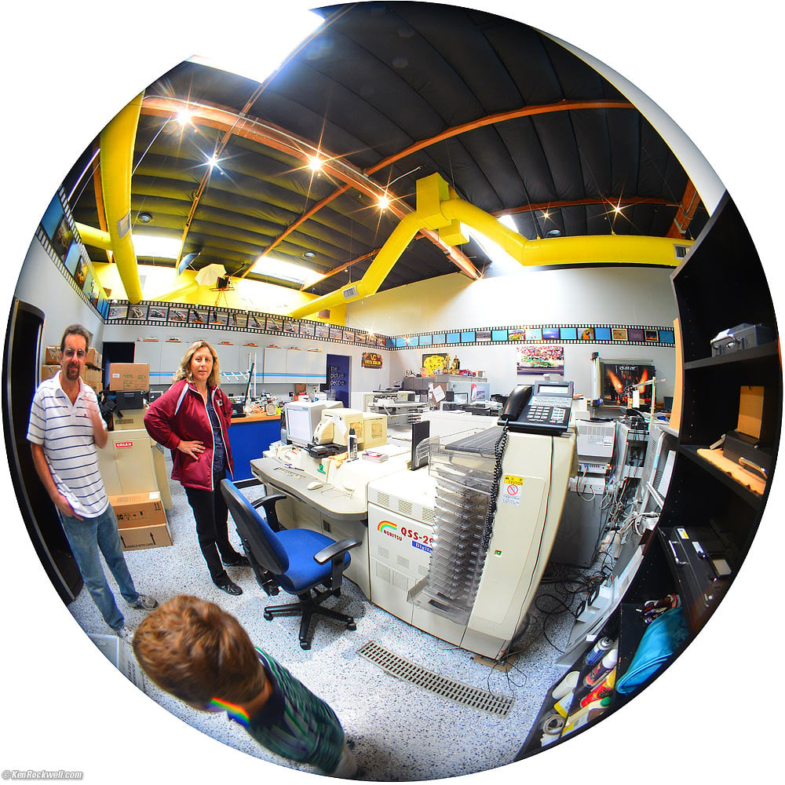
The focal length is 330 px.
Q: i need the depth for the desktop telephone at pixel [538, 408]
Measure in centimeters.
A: around 110.1 cm
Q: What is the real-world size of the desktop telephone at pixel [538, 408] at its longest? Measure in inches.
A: around 9.8 in
